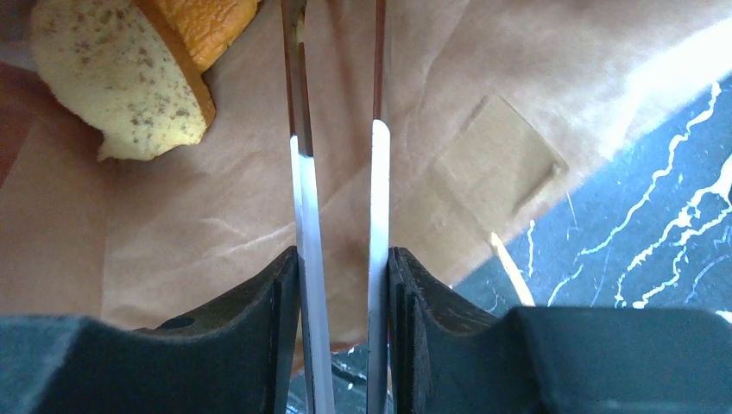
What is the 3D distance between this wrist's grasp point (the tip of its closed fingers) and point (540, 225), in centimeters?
18.4

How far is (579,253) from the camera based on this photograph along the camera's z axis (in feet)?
0.89

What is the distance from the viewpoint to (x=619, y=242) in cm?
26.4

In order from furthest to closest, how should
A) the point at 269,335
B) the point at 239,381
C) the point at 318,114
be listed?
1. the point at 318,114
2. the point at 269,335
3. the point at 239,381

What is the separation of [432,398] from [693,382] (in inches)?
1.77

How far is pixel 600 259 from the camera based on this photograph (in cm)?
26.9

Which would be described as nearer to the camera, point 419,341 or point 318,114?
point 419,341

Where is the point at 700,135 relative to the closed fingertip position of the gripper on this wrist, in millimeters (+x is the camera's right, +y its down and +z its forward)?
(223, -66, 89)

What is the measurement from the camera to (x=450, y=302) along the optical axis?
0.09 metres

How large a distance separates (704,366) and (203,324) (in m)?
0.07

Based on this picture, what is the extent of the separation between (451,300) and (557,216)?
0.21m

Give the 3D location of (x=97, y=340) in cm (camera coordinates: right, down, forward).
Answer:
(-2.6, 1.3, 3.6)

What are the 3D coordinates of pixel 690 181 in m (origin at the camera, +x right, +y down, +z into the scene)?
(0.215, -0.020, 0.246)

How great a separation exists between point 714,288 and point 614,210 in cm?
8.9

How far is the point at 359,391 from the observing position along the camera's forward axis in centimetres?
34.2

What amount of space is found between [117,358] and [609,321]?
4.9 centimetres

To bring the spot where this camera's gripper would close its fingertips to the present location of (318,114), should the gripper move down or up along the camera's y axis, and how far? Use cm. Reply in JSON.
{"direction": "up", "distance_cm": 7.5}

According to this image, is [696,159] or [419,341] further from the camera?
[696,159]

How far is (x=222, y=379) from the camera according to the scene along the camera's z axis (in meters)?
0.06

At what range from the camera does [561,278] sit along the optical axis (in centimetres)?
27.8

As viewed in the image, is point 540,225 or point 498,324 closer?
point 498,324

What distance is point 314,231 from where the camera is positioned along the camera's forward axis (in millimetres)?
140

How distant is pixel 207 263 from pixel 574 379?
0.23 m

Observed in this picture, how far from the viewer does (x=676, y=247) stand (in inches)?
10.13

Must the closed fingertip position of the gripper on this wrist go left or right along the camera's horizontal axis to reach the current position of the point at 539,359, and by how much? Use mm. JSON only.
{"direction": "right", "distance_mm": 25}

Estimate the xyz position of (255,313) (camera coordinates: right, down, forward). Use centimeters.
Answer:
(-2.5, 2.3, 8.2)

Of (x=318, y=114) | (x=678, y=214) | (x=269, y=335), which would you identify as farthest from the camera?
(x=678, y=214)
